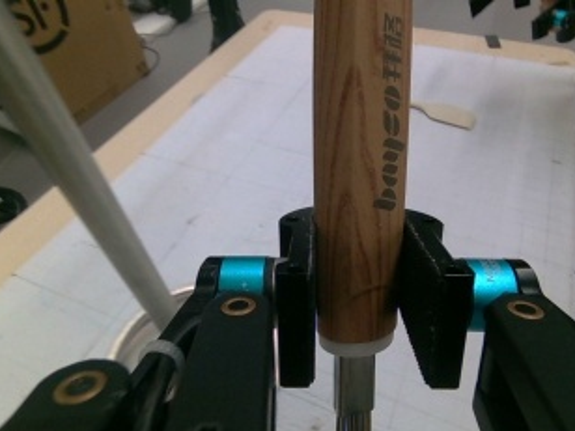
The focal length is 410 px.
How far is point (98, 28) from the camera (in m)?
1.600
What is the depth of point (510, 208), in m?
0.429
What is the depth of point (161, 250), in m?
0.409
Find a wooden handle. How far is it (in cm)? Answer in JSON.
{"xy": [363, 28], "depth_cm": 8.0}
